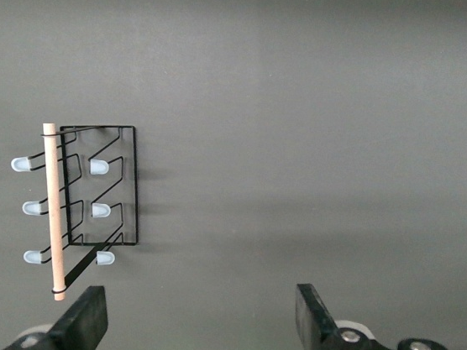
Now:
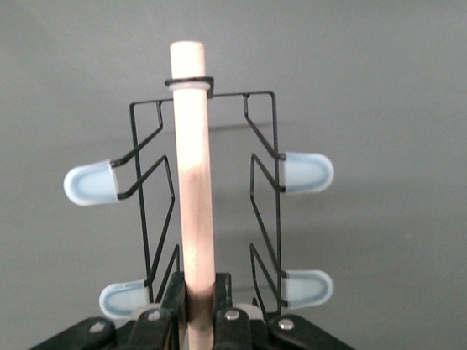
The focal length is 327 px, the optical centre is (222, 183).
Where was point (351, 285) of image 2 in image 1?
[189, 264]
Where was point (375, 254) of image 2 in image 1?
[206, 242]
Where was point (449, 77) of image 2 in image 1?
[260, 115]
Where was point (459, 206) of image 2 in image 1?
[269, 211]
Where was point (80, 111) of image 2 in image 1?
out of view
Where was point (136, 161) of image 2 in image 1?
hidden
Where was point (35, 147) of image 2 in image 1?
out of view
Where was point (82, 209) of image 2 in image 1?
out of view
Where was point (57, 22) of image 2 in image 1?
out of view
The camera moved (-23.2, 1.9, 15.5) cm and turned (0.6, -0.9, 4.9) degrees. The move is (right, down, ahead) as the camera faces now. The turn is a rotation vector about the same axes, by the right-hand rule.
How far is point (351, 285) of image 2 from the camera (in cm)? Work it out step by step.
Same point in image 1: (189, 264)
Lens distortion: small
With the camera's turn undone = (189, 264) rotated by (-0.6, 0.9, -4.9) degrees = (201, 270)
Disparity in x = 201 − 351 = -150 px
Pixels from centre = 201 − 222 = -21 px
Depth = (focal length × move right − pixels from centre × move ahead) / disparity = (327 × (-23.2) − (-21) × 15.5) / (-150) = (-7586.4 − (-325.5)) / (-150) = -7260.9 / (-150) = 48.4 cm
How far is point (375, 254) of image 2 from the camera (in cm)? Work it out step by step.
Same point in image 1: (206, 242)
Lens distortion: small
With the camera's turn undone = (206, 242) rotated by (-0.6, 0.9, -4.9) degrees = (216, 246)
Disparity in x = 216 − 375 = -159 px
Pixels from centre = 216 − 222 = -6 px
Depth = (focal length × move right − pixels from centre × move ahead) / disparity = (327 × (-23.2) − (-6) × 15.5) / (-159) = (-7586.4 − (-93)) / (-159) = -7493.4 / (-159) = 47.1 cm
